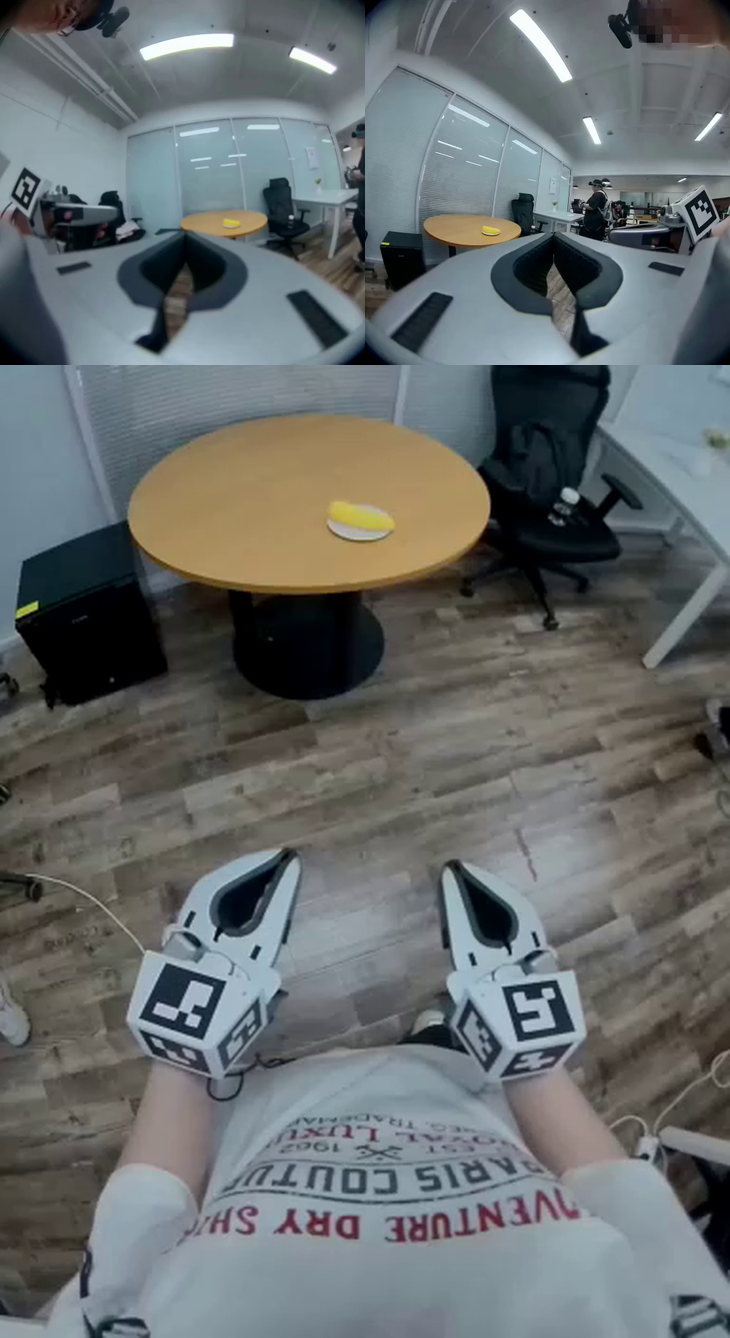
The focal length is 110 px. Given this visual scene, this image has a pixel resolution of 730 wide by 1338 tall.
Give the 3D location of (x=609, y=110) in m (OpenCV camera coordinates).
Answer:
(1.645, -1.966, 2.315)

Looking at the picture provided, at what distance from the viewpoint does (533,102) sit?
7.584 feet

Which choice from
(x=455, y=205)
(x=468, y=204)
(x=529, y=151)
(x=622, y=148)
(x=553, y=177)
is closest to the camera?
(x=455, y=205)

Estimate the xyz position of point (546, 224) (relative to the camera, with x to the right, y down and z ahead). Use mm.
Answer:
(-24, 767, 1903)

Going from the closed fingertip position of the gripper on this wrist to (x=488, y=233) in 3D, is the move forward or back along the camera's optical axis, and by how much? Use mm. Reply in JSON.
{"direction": "forward", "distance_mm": 671}

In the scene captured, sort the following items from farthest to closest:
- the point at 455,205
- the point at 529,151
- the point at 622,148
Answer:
1. the point at 622,148
2. the point at 529,151
3. the point at 455,205

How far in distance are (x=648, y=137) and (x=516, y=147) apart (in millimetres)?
4220

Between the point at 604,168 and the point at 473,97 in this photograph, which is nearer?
the point at 473,97

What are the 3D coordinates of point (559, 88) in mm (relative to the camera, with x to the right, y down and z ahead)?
(253, -2218, 2047)

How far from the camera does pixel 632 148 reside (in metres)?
3.315

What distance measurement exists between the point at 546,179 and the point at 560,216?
3.588 feet

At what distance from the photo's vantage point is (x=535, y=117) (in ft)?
7.922

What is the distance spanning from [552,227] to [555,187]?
114.2cm

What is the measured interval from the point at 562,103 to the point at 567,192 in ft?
9.432

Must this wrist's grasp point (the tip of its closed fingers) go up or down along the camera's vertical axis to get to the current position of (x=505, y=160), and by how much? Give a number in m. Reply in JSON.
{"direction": "up", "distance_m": 0.444}

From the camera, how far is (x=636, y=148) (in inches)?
127.35

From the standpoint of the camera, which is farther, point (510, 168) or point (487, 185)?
point (510, 168)

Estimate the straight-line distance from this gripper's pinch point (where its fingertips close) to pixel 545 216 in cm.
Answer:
203.2

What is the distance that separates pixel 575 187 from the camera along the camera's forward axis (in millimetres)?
6093

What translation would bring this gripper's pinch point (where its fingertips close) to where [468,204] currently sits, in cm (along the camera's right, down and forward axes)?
(-111.8, 26.3, 120.7)

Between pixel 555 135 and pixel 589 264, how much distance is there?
11.308 ft

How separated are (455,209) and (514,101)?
7.225 feet

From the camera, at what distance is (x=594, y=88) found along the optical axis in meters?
1.881

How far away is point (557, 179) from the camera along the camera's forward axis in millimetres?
3286

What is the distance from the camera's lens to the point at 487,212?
5.083ft

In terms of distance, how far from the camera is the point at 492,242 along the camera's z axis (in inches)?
26.47

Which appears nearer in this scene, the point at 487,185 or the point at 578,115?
the point at 487,185
